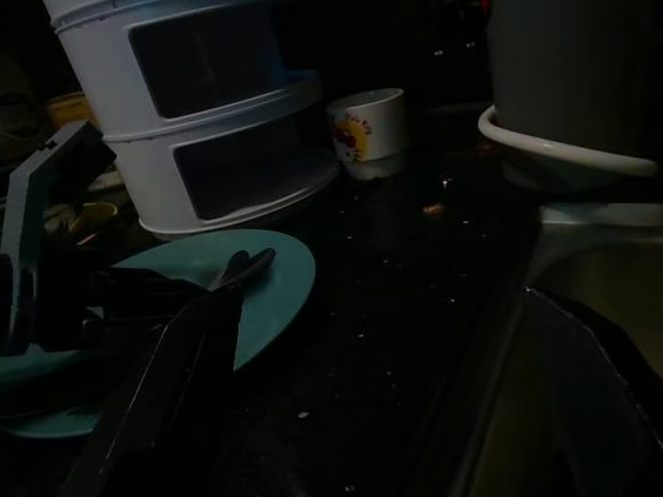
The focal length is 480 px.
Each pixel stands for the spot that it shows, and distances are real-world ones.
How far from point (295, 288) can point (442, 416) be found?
0.128 m

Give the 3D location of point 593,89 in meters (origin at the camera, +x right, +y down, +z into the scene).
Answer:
(0.188, -0.114, 0.328)

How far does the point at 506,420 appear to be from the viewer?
24.7 cm

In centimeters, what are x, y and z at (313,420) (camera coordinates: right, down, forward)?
(-0.8, 7.9, 22.1)

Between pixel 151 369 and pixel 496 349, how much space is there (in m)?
0.231

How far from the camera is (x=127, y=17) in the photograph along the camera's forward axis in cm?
37.4

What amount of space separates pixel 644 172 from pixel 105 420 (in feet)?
1.219

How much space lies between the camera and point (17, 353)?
0.816ft

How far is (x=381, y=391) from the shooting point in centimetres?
22.8

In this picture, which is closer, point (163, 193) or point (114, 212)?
point (163, 193)

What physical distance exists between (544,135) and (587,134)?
0.029 metres

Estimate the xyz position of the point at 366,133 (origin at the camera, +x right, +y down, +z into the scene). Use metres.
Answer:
(0.035, -0.116, 0.469)

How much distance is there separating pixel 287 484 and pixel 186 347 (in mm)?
140

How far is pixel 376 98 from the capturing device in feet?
1.646

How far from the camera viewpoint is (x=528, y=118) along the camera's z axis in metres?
0.361

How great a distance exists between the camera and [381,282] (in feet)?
1.036

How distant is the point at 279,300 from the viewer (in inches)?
12.03

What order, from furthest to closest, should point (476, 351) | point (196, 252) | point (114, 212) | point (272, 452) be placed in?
point (114, 212)
point (196, 252)
point (476, 351)
point (272, 452)

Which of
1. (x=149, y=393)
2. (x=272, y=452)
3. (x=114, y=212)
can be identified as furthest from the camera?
(x=114, y=212)

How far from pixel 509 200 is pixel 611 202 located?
0.250ft

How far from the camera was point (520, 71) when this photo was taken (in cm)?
34.8

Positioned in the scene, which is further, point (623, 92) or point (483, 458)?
point (623, 92)
